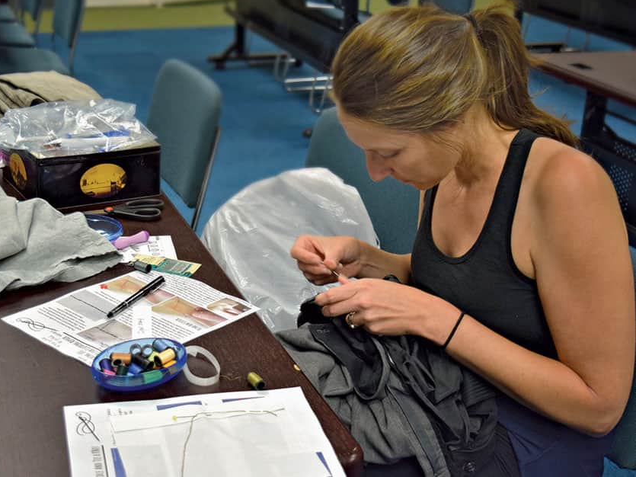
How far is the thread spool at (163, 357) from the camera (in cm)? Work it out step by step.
Edges: (154, 356), (175, 356)
Physical size across the view ≈ 3.0 cm
Size in pixels = 175 - 154 = 21 px
Focal length ≈ 840 px
Depth = focal length × physical size / size in pixels = 840 × 3.0 / 21 = 120.0 cm
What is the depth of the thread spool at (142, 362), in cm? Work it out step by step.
Edges: (132, 355), (153, 368)
Physical size across the view ≈ 3.3 cm
Size in pixels = √((153 - 132)² + (368 - 355)²) = 25 px
Depth = focal length × physical size / size in pixels = 840 × 3.3 / 25 = 110.9 cm
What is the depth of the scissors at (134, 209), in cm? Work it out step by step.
Edges: (104, 209), (163, 209)
Physical size across the view ≈ 11.8 cm
Size in pixels = 163 - 104 = 59 px
Depth = focal length × physical size / size in pixels = 840 × 11.8 / 59 = 168.0 cm
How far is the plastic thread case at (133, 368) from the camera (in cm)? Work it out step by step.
Edges: (90, 372), (187, 356)
Physical size across the view ≈ 13.0 cm
Size in pixels = √((187 - 90)² + (372 - 356)²) = 98 px
Depth = focal length × physical size / size in pixels = 840 × 13.0 / 98 = 111.4 cm
